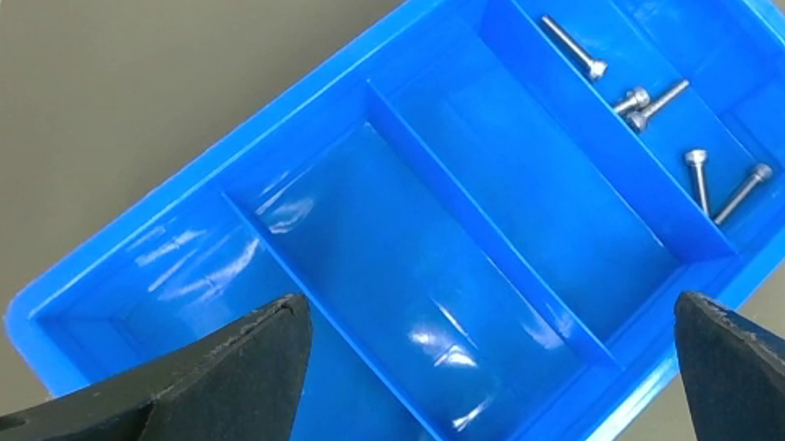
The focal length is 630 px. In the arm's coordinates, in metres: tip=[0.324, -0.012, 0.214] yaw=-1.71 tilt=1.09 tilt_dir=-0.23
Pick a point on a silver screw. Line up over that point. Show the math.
Silver screw: at (595, 65)
Going straight down, the gripper lands at: (430, 337)
Error right in the picture ~ 0.090 m
Error up in the picture ~ 0.155 m
Picture right, in the arm's axes = (cos(yaw), sin(yaw)) = (cos(-1.71), sin(-1.71)) = (-0.139, -0.990)
Picture up, in the arm's axes = (-sin(yaw), cos(yaw)) = (0.990, -0.139)
Move = error right * picture right + error up * picture up = 0.090 * (-0.139, -0.990) + 0.155 * (0.990, -0.139) = (0.141, -0.111) m
Goal = tip + move = (0.324, -0.012) + (0.141, -0.111) = (0.465, -0.123) m
Length of the move = sqrt(0.141**2 + (-0.111)**2) = 0.179 m
Lined up already (within 0.02 m)? 0.179 >= 0.02, so no
